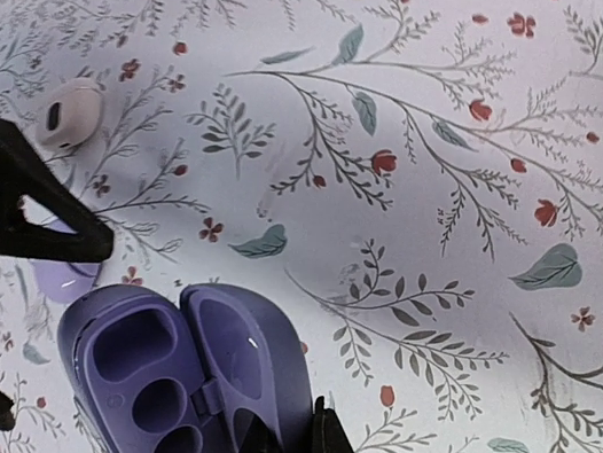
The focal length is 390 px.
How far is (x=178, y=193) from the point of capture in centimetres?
19.7

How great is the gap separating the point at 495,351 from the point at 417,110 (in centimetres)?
11.3

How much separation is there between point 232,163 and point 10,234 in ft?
0.389

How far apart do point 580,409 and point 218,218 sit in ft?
0.635

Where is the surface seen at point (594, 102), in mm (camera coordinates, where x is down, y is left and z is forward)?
(-60, -144, 148)

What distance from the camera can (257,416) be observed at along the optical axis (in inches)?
3.07

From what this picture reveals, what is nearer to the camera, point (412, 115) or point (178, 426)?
point (178, 426)

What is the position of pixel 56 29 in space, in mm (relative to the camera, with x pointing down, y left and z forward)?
(-172, 212, 264)

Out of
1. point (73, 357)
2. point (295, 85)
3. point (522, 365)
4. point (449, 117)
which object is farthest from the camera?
point (295, 85)

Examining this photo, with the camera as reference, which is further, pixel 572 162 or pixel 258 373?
pixel 572 162

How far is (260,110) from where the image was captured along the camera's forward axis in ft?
0.631

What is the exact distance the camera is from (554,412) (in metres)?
0.132

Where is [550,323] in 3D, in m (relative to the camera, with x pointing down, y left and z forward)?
(0.041, -0.107, 0.140)

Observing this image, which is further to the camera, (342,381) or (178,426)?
(342,381)

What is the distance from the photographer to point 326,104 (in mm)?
184

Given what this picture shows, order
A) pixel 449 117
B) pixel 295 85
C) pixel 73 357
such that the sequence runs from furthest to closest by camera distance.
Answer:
pixel 295 85 > pixel 449 117 > pixel 73 357

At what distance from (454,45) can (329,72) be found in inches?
2.59

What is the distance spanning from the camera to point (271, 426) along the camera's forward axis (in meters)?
0.075

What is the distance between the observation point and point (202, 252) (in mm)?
187

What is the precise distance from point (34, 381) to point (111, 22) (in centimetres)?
26.3

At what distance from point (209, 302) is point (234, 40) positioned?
17.8 centimetres

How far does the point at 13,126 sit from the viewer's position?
0.474 feet

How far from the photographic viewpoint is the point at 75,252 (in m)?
0.154
